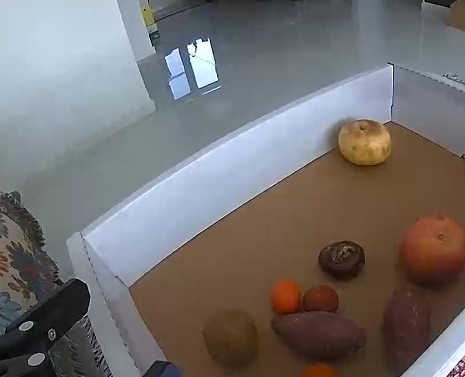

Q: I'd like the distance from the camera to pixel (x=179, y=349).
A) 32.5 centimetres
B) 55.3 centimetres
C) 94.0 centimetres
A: A) 32.5 centimetres
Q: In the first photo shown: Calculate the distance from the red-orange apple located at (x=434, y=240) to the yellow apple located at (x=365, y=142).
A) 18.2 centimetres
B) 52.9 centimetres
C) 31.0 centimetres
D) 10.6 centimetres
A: A) 18.2 centimetres
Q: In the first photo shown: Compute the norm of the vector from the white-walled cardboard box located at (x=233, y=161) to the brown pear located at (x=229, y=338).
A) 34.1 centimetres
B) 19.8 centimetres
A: B) 19.8 centimetres
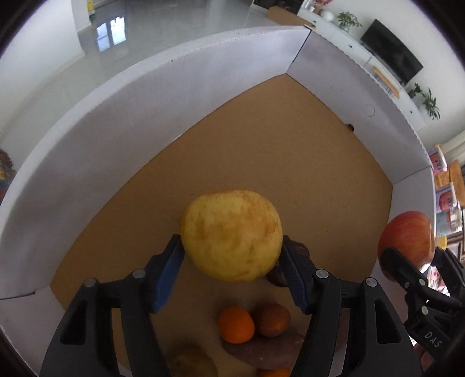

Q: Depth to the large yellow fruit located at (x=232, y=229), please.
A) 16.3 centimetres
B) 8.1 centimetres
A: B) 8.1 centimetres
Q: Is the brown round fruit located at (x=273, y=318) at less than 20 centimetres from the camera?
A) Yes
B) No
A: A) Yes
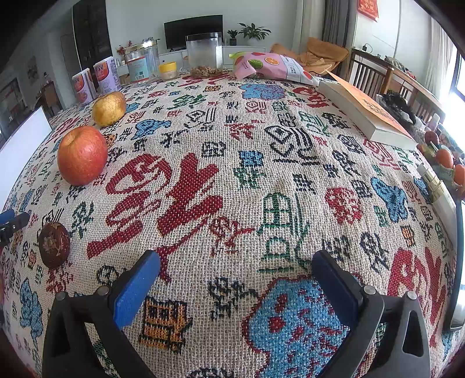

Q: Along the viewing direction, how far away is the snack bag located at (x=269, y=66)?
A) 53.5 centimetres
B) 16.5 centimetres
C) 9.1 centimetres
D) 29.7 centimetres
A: D) 29.7 centimetres
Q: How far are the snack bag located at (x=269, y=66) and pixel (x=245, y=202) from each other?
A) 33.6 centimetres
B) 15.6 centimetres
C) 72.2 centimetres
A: A) 33.6 centimetres
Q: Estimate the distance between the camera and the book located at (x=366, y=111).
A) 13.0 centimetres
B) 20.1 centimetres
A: B) 20.1 centimetres
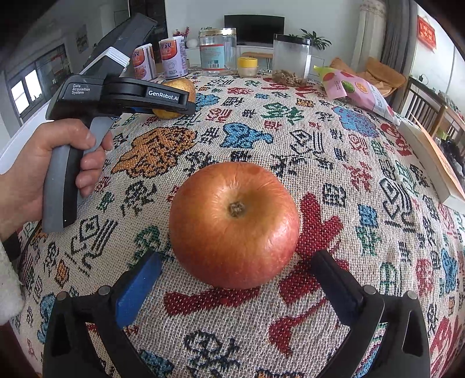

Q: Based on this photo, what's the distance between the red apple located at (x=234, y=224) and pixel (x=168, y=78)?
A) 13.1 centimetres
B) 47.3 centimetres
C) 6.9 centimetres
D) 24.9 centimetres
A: B) 47.3 centimetres
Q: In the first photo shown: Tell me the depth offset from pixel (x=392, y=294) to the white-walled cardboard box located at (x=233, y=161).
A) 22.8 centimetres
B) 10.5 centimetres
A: B) 10.5 centimetres
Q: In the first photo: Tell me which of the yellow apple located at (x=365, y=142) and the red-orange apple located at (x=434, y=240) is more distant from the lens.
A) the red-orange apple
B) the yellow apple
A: B) the yellow apple
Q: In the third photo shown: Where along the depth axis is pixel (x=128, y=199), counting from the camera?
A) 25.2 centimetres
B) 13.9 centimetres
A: B) 13.9 centimetres
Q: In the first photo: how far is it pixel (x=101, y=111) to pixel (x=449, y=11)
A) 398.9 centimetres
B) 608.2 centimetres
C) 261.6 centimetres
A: C) 261.6 centimetres
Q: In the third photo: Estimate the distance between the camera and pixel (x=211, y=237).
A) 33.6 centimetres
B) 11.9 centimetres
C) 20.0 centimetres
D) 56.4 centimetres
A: B) 11.9 centimetres
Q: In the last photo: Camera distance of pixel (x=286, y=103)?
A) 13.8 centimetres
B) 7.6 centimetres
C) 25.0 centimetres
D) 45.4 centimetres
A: C) 25.0 centimetres
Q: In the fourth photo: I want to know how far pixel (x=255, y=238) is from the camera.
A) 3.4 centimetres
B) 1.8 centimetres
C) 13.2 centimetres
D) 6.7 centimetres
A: D) 6.7 centimetres
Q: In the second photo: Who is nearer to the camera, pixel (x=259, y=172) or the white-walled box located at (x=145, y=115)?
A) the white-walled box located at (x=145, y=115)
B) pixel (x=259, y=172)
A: A) the white-walled box located at (x=145, y=115)
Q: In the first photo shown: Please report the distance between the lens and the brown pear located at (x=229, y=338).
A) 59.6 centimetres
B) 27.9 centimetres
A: B) 27.9 centimetres
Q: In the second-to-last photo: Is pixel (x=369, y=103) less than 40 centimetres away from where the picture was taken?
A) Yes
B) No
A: A) Yes
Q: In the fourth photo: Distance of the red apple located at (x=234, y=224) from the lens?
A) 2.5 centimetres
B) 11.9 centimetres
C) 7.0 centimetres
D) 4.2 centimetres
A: C) 7.0 centimetres
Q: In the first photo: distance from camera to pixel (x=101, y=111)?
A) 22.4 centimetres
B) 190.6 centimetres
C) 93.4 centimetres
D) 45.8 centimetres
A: B) 190.6 centimetres
